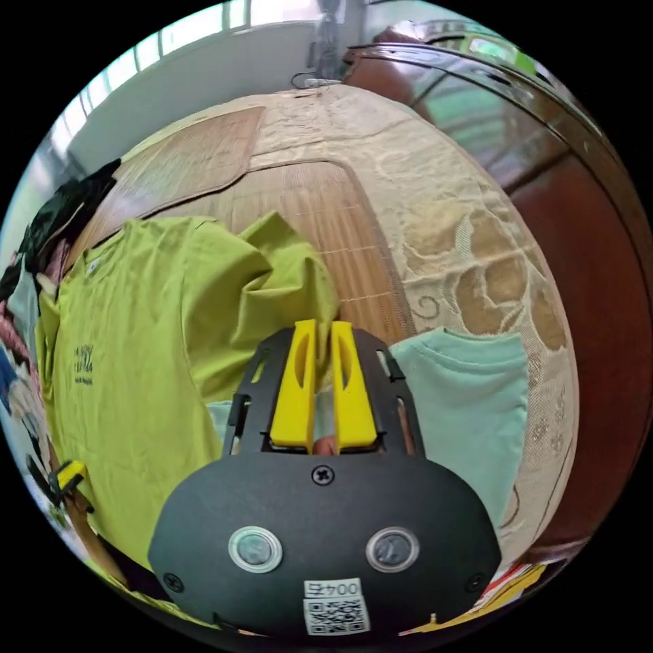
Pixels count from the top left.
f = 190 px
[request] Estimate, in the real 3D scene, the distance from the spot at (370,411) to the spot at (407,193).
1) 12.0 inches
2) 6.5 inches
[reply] 1)
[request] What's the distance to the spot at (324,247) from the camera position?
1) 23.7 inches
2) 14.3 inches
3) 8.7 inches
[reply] 3)
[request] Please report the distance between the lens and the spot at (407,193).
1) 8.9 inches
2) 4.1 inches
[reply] 1)
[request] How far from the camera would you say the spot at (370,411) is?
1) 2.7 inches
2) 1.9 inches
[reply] 1)
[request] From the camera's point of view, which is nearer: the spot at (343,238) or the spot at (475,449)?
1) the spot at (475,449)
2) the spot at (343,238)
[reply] 1)
